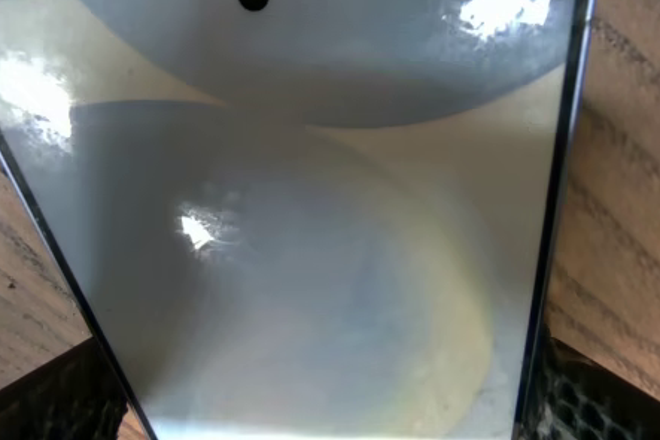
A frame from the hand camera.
**How big a vertical shift, in the tool frame, aims the gripper at the phone at pixel (x=274, y=106) in mm? Number only. Count up as positive.**
+54

**Range to the phone at pixel (x=274, y=106) in mm? Number only.**
64

**The phone at pixel (x=274, y=106) sideways from the fingers: how far in mm? Number only. Positive means left.**
+6

